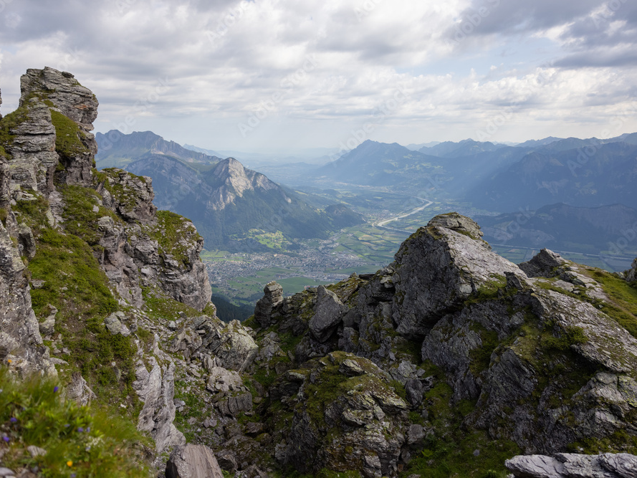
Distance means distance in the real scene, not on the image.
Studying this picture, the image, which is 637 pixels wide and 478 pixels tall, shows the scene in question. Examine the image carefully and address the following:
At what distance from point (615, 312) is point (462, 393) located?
12491mm

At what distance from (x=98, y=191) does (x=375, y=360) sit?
4215 centimetres

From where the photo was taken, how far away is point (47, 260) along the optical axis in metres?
25.8

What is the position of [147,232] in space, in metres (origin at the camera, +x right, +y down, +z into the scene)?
(-25.59, -0.94, 49.00)

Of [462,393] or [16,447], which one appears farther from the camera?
[462,393]

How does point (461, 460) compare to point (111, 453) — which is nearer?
point (111, 453)

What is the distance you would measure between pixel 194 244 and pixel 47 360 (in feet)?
125

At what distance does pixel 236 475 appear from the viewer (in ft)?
85.9

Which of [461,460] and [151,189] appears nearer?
[461,460]

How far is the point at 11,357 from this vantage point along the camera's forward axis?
13.8m

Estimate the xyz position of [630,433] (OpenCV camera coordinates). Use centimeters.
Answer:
(1639, 1023, 1695)

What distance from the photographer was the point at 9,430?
679cm

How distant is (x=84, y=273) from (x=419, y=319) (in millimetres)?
30518

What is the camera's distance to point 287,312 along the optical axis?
56228 millimetres

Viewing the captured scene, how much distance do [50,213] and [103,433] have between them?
31046 mm

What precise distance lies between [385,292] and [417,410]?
14993mm

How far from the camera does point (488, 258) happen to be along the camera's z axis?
109 ft

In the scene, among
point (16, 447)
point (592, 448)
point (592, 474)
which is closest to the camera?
point (16, 447)

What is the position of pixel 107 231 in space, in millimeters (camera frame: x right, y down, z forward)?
(-23967, -798, 37202)

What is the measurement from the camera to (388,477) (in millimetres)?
21892

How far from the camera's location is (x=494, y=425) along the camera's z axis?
2151cm

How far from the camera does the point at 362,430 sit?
23.9m

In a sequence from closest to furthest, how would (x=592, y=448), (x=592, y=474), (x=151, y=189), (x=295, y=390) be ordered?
(x=592, y=474) < (x=592, y=448) < (x=295, y=390) < (x=151, y=189)
